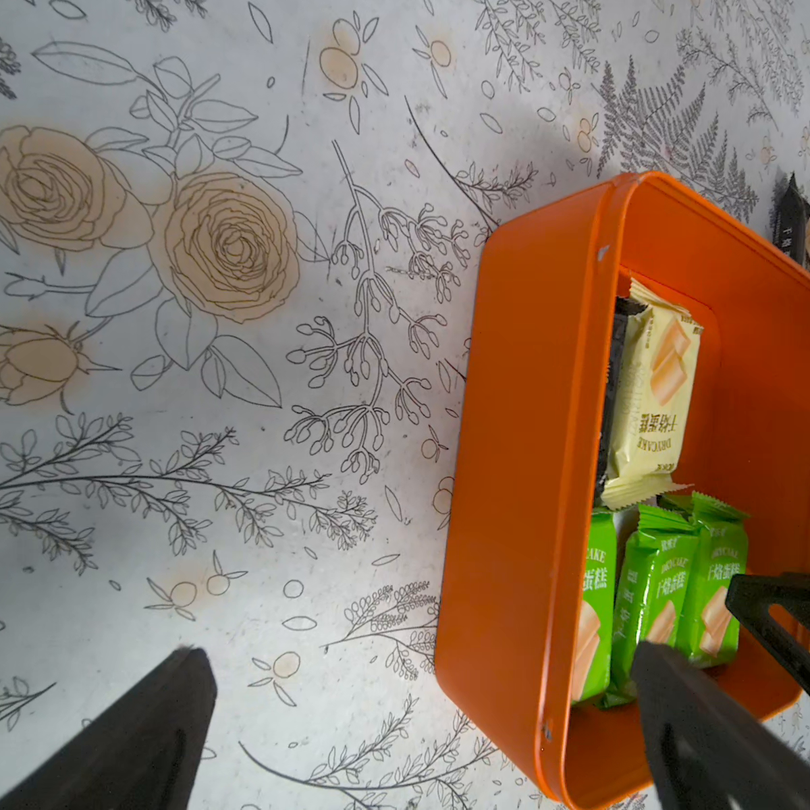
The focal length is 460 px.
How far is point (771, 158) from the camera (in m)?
0.302
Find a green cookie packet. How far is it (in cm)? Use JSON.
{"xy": [709, 626], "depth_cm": 22.0}
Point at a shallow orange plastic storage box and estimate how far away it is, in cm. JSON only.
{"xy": [564, 257], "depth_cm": 14.3}
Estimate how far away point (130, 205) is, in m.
0.119
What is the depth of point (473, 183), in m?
0.176
